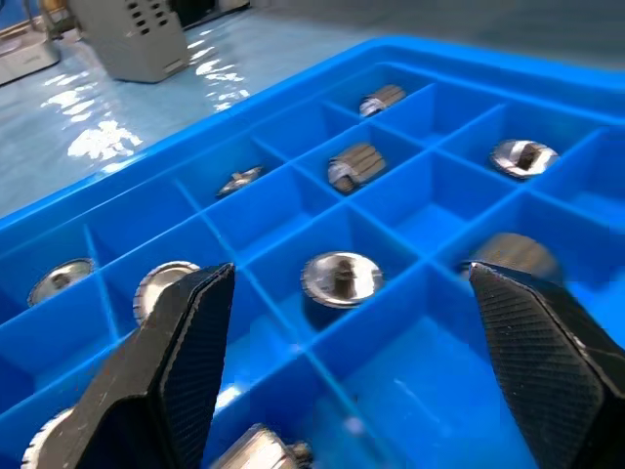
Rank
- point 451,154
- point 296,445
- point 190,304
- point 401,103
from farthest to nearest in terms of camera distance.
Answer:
point 401,103
point 451,154
point 296,445
point 190,304

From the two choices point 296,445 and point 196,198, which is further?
point 196,198

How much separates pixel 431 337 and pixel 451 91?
0.466 feet

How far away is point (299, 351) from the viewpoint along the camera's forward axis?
120 millimetres

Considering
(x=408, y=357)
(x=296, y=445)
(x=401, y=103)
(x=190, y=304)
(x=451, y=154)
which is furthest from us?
(x=401, y=103)

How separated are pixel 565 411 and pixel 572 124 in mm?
149

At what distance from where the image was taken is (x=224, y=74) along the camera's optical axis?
17.24 inches

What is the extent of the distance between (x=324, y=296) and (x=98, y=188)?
0.435ft

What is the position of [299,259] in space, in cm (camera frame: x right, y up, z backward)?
(-0.4, -1.0, -17.0)

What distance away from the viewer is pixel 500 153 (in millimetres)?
184

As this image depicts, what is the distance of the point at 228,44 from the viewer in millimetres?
530

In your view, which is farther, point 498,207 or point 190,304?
point 498,207

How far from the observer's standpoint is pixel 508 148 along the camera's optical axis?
7.23 inches

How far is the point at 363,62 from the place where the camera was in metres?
0.251

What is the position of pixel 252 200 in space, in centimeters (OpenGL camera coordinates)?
(-2.9, 1.8, -19.6)

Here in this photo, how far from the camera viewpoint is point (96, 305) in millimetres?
170

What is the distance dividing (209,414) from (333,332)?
5.6 cm

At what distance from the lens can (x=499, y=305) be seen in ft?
0.290

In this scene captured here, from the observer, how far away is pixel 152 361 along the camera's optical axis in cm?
6.2

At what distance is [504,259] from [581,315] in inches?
2.76

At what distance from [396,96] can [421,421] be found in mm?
187

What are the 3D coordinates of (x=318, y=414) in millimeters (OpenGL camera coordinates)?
(3, -61, -132)

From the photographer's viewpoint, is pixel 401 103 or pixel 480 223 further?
pixel 401 103
